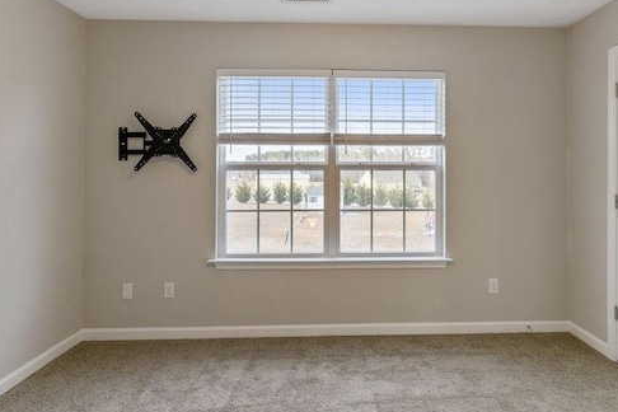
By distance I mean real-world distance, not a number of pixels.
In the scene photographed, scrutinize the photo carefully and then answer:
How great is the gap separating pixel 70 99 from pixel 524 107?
11.8ft

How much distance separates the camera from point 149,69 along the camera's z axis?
3.40 metres

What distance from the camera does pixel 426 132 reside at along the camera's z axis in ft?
11.1

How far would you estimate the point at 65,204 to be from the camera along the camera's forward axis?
3.26m

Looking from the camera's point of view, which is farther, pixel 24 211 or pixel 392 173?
pixel 392 173

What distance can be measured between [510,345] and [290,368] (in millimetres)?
1706

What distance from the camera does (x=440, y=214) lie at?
3421 mm

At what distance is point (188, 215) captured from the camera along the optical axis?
3442mm

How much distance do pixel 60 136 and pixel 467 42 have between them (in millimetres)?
3246

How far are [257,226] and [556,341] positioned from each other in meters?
2.57

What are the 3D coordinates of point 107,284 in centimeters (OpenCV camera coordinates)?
(-160, 62, 348)

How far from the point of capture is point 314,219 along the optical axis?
348cm

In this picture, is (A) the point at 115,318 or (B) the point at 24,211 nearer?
(B) the point at 24,211

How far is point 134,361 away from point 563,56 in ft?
13.5

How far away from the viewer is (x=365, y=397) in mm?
2469

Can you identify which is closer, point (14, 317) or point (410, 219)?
point (14, 317)

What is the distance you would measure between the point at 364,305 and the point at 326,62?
2.02m

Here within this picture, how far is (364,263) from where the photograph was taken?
340 cm

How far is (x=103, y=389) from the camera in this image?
2691 millimetres

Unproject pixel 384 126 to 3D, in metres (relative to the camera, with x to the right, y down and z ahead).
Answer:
(0.63, -0.66, 3.39)

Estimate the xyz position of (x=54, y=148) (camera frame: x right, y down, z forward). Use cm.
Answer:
(-182, -42, 311)
